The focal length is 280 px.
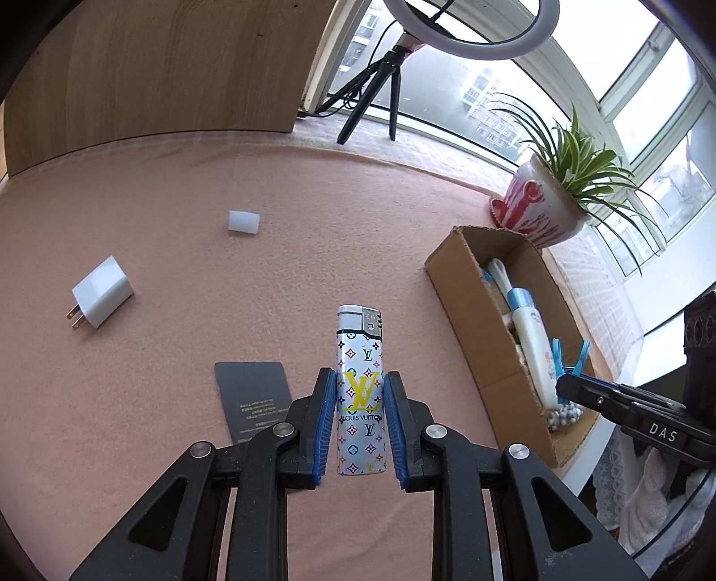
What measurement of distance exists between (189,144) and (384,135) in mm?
361

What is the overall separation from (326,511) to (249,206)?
27.6 cm

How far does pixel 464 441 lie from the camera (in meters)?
0.072

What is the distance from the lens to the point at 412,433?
0.079 m

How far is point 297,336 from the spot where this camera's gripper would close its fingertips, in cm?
9.1

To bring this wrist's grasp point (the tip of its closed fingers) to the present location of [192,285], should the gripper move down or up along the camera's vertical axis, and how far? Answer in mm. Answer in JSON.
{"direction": "up", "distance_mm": 50}

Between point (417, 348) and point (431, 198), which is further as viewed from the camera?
point (431, 198)

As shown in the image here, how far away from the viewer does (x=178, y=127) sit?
10.45 inches

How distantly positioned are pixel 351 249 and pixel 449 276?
10.2 cm

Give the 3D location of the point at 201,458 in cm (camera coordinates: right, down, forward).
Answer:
(-4.6, 4.5, 6.1)

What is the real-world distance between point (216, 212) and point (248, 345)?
14.0 centimetres

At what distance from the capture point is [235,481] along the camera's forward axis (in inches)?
2.45

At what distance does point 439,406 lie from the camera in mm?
223

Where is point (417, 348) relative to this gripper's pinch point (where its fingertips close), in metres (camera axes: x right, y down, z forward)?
(0.053, 0.005, 0.114)

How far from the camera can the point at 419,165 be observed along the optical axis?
0.448m

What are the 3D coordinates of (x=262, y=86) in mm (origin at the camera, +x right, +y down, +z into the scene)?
(-135, -302, 272)

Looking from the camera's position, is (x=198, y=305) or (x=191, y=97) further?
(x=191, y=97)

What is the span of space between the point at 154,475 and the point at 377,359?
0.167 meters

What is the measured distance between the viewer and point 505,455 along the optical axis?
64mm

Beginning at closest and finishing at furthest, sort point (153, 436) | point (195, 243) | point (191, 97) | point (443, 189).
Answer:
point (153, 436), point (195, 243), point (191, 97), point (443, 189)

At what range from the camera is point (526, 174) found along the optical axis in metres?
0.361

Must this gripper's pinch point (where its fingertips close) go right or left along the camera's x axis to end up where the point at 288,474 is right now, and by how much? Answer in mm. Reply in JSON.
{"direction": "left", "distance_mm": 20}

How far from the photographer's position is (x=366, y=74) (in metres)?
0.331

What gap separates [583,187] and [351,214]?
15.23 inches

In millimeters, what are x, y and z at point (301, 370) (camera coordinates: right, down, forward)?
(-42, 49, 195)

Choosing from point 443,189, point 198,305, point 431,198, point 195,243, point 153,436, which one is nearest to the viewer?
point 153,436

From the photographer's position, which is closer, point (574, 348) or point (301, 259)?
point (301, 259)
